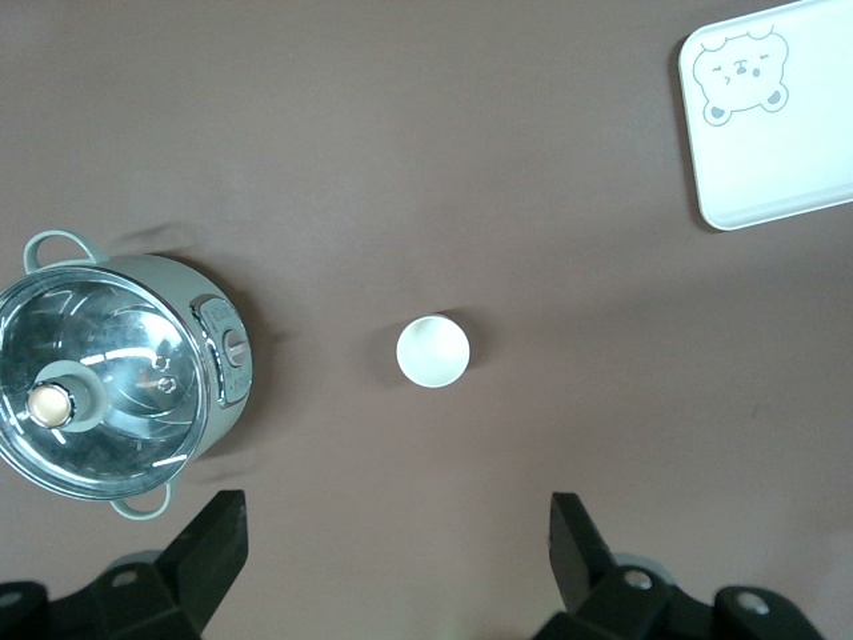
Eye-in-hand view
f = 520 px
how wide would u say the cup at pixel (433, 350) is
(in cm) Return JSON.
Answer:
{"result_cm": 7.7}
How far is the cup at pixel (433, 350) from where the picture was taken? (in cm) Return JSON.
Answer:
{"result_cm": 54.6}
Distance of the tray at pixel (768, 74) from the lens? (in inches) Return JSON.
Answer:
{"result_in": 22.2}
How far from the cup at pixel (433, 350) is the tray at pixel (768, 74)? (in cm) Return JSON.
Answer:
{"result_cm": 47.7}
